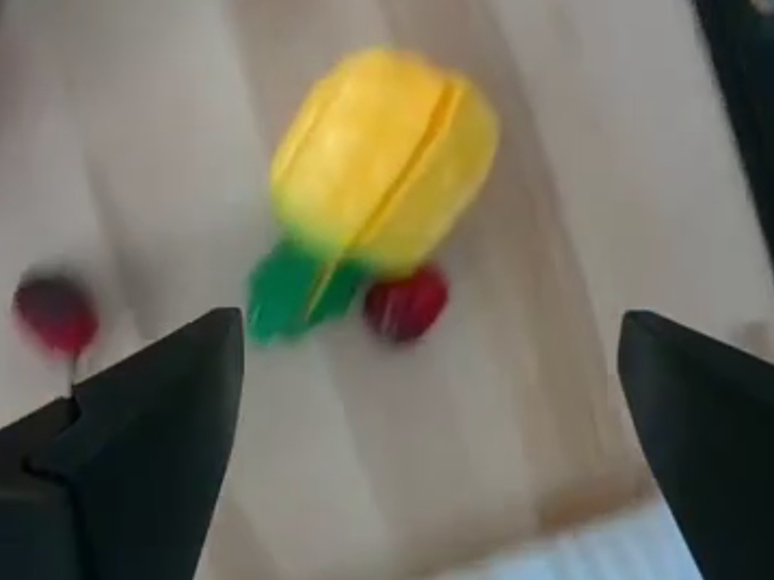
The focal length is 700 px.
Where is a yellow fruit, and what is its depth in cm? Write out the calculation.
Pixel: (383, 161)
Edges: (281, 339), (436, 68)
Span in the image = √((436 − 281)² + (339 − 68)²) = 312 px
Physical span ≈ 7.4 cm
Depth = focal length × physical span ÷ span in the image = 700 × 7.4 ÷ 312 = 16.6 cm
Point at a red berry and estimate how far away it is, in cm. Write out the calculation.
Pixel: (409, 301)
Edges: (369, 322), (448, 292)
Span in the image = √((448 − 369)² + (322 − 292)²) = 85 px
Physical span ≈ 2.2 cm
Depth = focal length × physical span ÷ span in the image = 700 × 2.2 ÷ 85 = 18.1 cm
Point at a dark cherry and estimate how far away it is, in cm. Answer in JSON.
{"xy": [55, 310], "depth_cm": 16.6}
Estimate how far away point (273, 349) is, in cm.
19.1
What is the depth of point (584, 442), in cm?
20.6
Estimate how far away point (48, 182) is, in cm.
18.3
